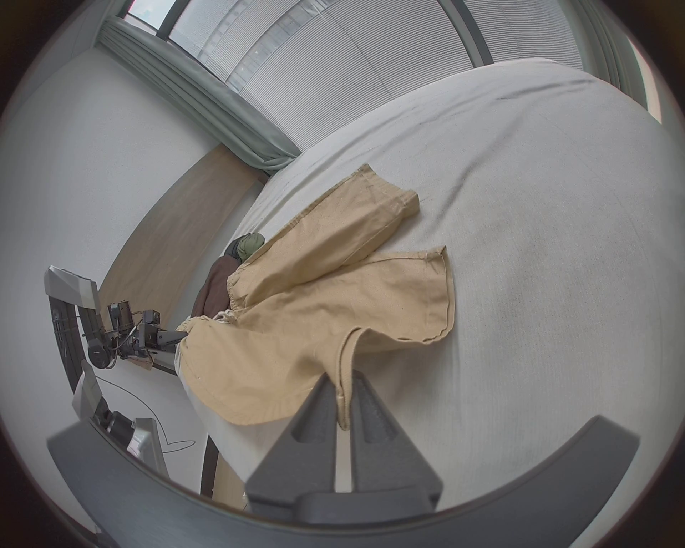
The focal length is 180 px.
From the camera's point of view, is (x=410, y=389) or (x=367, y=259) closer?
(x=410, y=389)

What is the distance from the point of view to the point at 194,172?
34.39 inches

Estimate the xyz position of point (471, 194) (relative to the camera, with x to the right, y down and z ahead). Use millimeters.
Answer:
(163, -100, 191)

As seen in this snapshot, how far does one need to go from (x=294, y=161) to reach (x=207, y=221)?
67.7 cm

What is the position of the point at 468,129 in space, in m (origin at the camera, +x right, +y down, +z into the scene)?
(0.245, -0.279, 0.254)

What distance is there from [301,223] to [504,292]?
398 millimetres

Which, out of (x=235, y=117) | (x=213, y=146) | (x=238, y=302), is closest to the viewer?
(x=238, y=302)

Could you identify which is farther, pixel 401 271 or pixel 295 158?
pixel 295 158

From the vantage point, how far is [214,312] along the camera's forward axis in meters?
0.46

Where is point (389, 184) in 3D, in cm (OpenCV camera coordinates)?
(8.3, -15.5, 29.7)

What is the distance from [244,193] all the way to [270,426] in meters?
1.34

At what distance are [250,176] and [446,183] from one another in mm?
1390

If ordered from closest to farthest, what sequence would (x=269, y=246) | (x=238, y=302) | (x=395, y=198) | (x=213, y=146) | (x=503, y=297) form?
(x=503, y=297) → (x=395, y=198) → (x=238, y=302) → (x=269, y=246) → (x=213, y=146)

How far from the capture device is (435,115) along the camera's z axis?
35.7cm

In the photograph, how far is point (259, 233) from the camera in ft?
2.11

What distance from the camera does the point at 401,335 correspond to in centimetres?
16.7

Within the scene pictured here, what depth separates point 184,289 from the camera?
30.84 inches

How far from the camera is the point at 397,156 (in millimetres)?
344

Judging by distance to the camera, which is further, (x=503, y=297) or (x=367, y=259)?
(x=367, y=259)

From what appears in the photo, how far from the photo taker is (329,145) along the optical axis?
786 mm

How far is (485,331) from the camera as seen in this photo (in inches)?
4.90

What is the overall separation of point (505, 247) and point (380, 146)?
428mm

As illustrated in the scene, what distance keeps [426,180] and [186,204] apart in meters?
1.21
